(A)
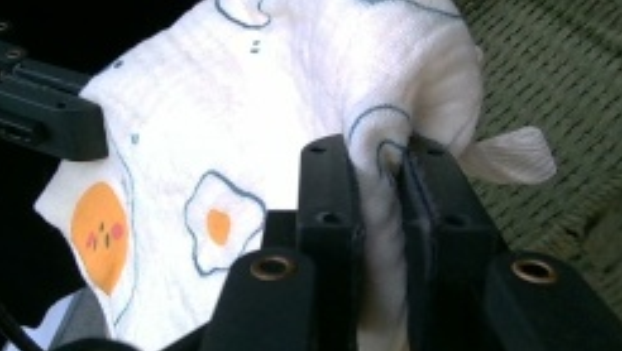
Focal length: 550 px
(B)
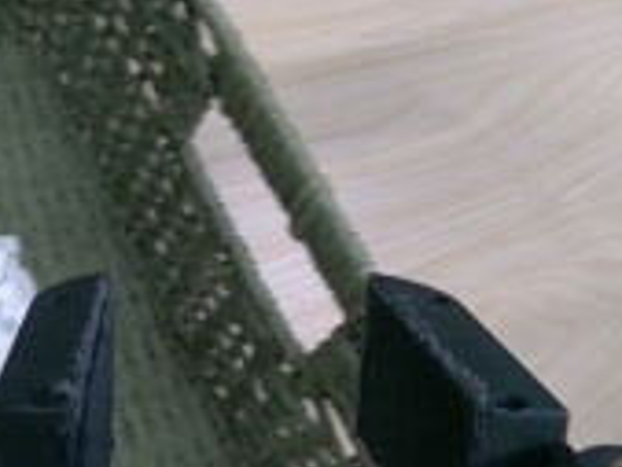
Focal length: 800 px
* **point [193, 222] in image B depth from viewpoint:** 26.9 centimeters.
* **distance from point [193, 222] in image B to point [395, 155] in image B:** 17.5 centimeters.
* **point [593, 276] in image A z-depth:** 23.7 centimeters.
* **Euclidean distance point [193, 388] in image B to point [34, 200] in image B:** 9.7 centimeters.
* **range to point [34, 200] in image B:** 30.4 centimeters.
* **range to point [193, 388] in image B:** 29.1 centimeters.
